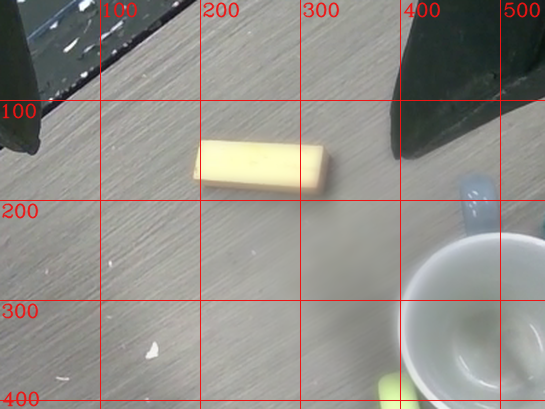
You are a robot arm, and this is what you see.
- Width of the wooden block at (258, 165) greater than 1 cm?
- yes
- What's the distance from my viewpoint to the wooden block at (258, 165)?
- ~33.4 cm
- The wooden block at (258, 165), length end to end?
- ~7.7 cm
